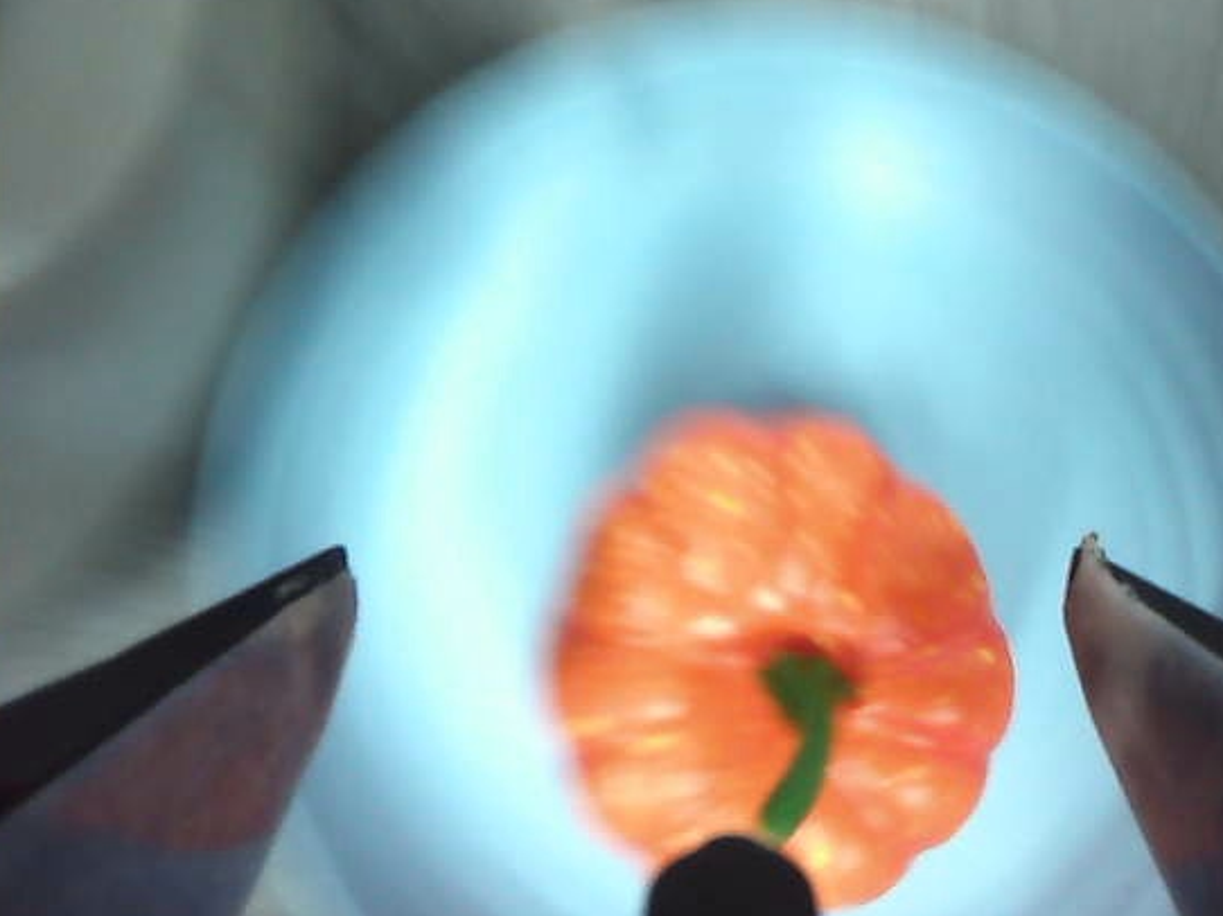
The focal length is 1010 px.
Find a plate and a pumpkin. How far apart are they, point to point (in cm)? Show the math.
Plate: at (768, 226), depth: about 21.4 cm
Pumpkin: at (768, 632), depth: about 15.0 cm
Difference across the image: about 7.0 cm
Depth difference = 21.4 - 15.0 = 6.4 cm
Total distance = sqrt(difference across the image^2 + depth difference^2) = sqrt(7.0^2 + 6.4^2) = 9.5 cm
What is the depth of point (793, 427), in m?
0.161
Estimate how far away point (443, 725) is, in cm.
20.5
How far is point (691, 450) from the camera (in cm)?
15.8
